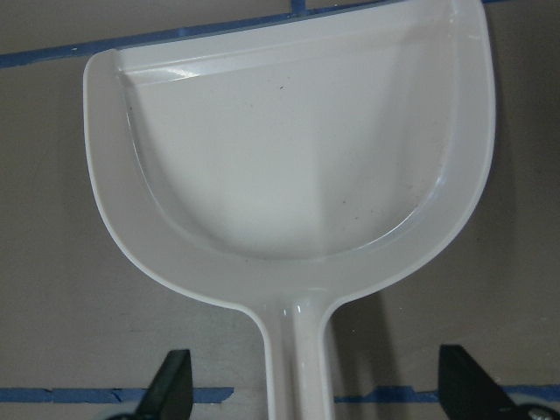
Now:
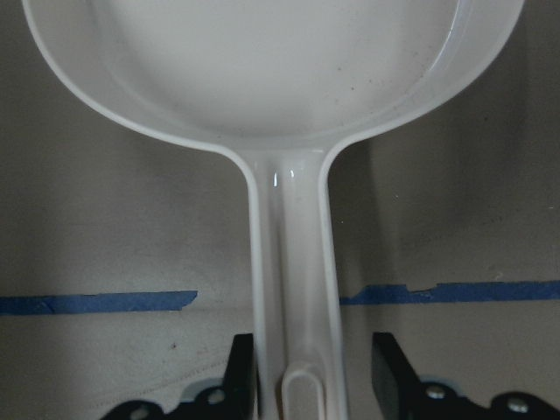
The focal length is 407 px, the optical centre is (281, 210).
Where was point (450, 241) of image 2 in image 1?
hidden
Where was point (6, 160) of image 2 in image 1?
[82, 279]
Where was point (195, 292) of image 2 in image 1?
[232, 389]
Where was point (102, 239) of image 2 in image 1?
[157, 343]
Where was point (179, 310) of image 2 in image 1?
[220, 403]
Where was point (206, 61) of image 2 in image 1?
[235, 198]
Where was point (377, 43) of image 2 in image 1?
[378, 178]
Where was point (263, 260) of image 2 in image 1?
[277, 396]
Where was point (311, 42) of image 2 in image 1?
[321, 179]
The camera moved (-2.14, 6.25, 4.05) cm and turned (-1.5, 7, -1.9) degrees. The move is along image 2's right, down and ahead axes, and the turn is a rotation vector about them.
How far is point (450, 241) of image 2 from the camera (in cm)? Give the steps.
Match in image 1: hidden, so can't triangulate
Depth by eye ≈ 21.4 cm
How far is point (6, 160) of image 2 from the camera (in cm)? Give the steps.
Match in image 1: (82, 279)
Lens distortion: small
Corrected for the turn = (82, 279) rotated by (1.5, -7, 1.9) degrees = (15, 265)
Shift in y = 265 − 160 = 105 px
Pixels from centre = 265 − 210 = 55 px
Depth = (focal length × move down − pixels from centre × move ahead) ÷ shift = (407 × 6.25 − 55 × 4.05) ÷ 105 = (2543.75 − 222.75) ÷ 105 = 2321 ÷ 105 = 22.1 cm
